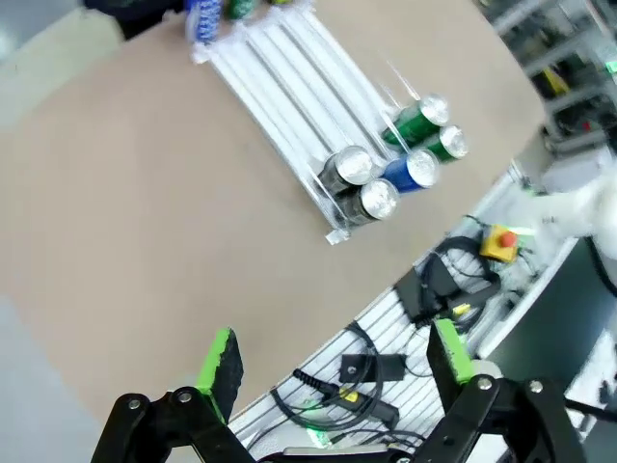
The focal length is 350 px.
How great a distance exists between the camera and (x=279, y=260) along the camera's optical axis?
1.705ft

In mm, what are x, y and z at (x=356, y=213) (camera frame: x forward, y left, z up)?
(451, -63, 29)

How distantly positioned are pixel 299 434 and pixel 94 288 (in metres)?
0.465

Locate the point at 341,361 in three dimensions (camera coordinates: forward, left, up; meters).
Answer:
(0.686, -0.069, -0.256)

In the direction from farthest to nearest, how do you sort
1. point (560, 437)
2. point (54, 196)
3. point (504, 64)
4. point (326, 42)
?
point (504, 64), point (326, 42), point (54, 196), point (560, 437)

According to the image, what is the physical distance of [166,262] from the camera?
18.74 inches

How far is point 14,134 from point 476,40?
3.207ft

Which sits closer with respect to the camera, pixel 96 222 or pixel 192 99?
pixel 96 222

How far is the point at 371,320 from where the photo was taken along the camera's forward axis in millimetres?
713

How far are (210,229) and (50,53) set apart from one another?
1.539 meters

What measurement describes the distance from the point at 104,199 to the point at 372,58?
52.1cm

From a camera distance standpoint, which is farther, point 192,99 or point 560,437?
point 192,99

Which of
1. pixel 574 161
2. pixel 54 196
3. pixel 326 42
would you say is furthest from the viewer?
pixel 574 161

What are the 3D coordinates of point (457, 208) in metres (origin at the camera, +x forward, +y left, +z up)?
(0.613, -0.280, 0.051)

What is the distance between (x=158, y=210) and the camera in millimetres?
476

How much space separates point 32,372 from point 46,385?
0.083m

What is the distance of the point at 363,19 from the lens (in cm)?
59.3

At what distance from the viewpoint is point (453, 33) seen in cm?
65.9

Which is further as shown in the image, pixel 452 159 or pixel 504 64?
pixel 504 64

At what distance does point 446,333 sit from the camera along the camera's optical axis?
0.121 metres

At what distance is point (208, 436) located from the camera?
79 millimetres

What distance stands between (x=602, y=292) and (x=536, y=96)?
686 millimetres

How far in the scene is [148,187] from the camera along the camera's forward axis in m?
0.474
